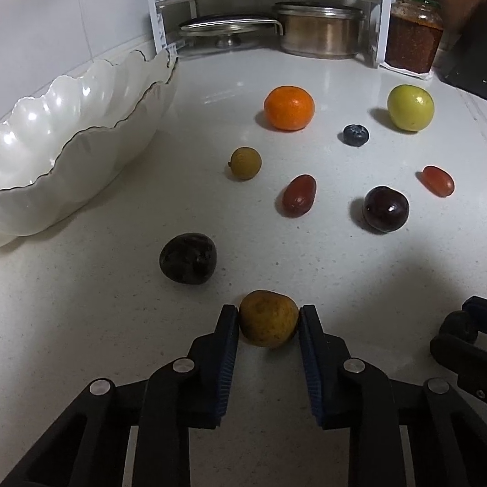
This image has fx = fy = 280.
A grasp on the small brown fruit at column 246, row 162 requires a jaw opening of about 22 mm.
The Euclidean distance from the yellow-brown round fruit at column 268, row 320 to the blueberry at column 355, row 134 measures 173 mm.
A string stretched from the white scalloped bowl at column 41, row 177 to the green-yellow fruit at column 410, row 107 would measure 283 mm.
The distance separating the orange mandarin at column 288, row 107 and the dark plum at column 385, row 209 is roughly 123 mm.
